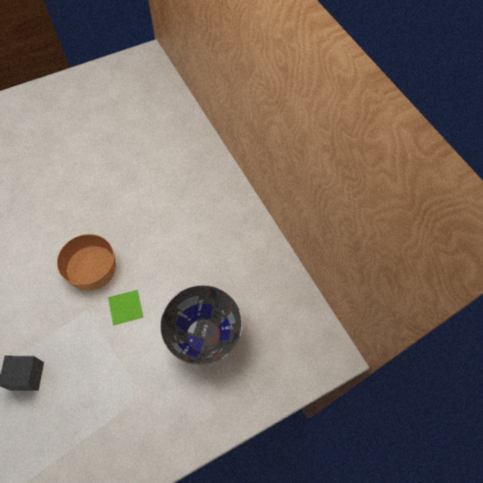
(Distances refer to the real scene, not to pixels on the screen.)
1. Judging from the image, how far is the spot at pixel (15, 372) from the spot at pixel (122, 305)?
24.5 cm
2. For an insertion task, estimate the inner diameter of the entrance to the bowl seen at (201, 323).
16.2 cm
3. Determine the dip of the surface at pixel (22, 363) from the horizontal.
0°
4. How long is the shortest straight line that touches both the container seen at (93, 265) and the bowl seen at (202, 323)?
16.7 cm
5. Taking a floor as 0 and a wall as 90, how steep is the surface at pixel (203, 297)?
62°
